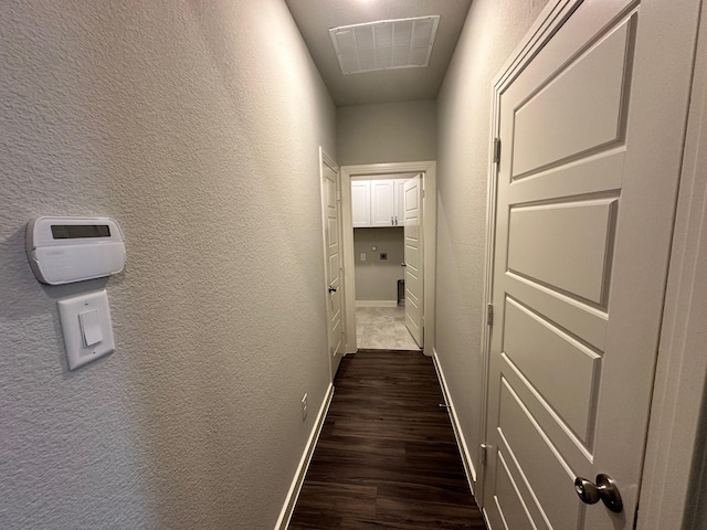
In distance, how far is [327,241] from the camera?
97.6 inches

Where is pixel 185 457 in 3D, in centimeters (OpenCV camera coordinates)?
(-44, 51, 72)

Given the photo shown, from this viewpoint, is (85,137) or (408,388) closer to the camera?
(85,137)

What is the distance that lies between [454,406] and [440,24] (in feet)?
8.44

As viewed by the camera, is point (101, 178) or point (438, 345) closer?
point (101, 178)

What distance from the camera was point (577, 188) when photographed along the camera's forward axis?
69cm

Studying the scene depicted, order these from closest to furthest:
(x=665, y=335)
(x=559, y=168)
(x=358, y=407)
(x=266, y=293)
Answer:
(x=665, y=335), (x=559, y=168), (x=266, y=293), (x=358, y=407)

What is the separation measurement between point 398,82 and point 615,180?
2272 millimetres

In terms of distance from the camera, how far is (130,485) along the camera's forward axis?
0.57 m

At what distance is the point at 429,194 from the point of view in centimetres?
281

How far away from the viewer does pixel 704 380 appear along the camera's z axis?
399 mm

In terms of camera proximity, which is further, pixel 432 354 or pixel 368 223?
pixel 368 223

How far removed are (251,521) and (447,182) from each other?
7.78 ft

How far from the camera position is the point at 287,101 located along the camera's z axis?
4.90 feet

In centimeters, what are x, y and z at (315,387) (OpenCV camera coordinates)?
(-27, 87, 196)

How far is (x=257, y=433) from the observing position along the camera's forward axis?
3.67 ft

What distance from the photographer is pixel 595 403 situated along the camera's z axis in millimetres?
646

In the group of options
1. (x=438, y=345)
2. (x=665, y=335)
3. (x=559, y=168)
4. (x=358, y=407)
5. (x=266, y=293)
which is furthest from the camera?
(x=438, y=345)

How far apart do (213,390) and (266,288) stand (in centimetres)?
48

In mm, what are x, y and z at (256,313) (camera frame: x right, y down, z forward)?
(-397, 197, 1131)

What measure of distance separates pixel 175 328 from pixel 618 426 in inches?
40.2

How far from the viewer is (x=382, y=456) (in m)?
1.80

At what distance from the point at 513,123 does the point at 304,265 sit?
129 cm
